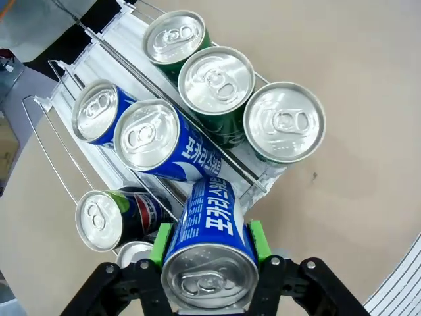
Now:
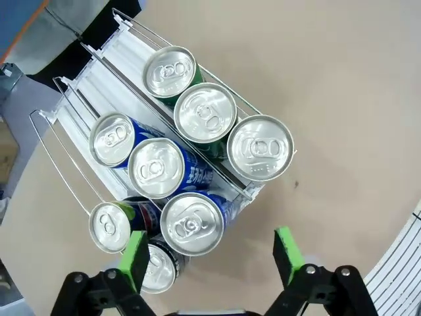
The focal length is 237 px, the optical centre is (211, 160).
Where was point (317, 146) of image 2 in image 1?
[336, 134]
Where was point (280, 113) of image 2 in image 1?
hidden
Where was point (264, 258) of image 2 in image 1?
hidden
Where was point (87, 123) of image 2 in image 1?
hidden
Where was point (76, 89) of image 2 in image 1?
[74, 74]
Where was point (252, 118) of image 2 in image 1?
[273, 86]
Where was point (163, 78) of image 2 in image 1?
[166, 43]
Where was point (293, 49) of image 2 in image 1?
[308, 32]
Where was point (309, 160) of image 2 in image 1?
[328, 150]
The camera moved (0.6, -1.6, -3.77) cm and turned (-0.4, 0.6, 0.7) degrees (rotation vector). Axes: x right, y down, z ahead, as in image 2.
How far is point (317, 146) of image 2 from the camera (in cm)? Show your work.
Match in image 1: (336, 134)
Lens distortion: too large to triangulate
Depth by eye ≈ 30.5 cm
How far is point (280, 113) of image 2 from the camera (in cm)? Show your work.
Match in image 1: hidden, so can't triangulate
Depth by eye ≈ 31.8 cm
